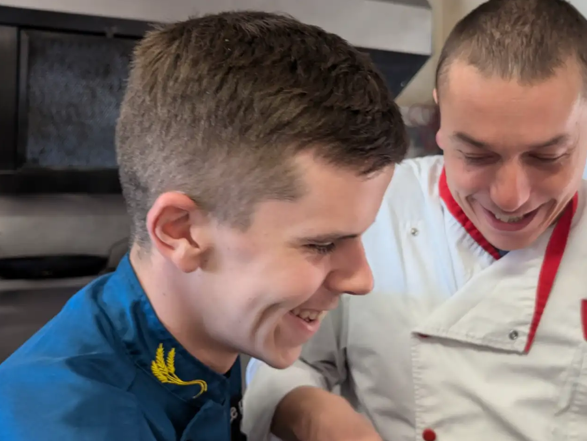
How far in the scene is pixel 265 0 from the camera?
1.55 meters

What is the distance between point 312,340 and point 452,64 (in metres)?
0.42

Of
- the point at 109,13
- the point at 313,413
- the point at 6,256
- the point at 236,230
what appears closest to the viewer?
the point at 236,230

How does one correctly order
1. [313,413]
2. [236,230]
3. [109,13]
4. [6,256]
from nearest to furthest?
[236,230] → [313,413] → [109,13] → [6,256]

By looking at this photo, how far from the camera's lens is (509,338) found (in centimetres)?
81

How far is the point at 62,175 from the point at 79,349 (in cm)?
134

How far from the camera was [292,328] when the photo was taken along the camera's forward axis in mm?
590

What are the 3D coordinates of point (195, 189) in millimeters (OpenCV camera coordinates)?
(-86, -27, 557)

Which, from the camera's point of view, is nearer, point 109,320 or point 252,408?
point 109,320

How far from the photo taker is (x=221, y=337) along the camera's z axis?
593 mm

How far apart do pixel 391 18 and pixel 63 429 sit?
149cm

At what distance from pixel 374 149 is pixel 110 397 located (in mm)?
306

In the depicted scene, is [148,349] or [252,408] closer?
[148,349]

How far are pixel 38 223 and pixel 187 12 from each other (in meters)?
0.78

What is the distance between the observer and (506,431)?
81 centimetres

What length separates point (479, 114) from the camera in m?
0.74

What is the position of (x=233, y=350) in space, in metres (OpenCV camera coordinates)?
(-0.06, 0.13, 0.64)

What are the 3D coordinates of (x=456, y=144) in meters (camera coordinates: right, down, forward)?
(0.20, -0.09, 0.77)

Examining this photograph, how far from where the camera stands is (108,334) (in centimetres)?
58

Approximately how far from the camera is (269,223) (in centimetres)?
54

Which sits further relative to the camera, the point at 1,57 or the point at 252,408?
the point at 1,57

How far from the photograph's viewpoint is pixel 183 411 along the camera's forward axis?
61cm

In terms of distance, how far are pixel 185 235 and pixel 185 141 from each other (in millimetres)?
83
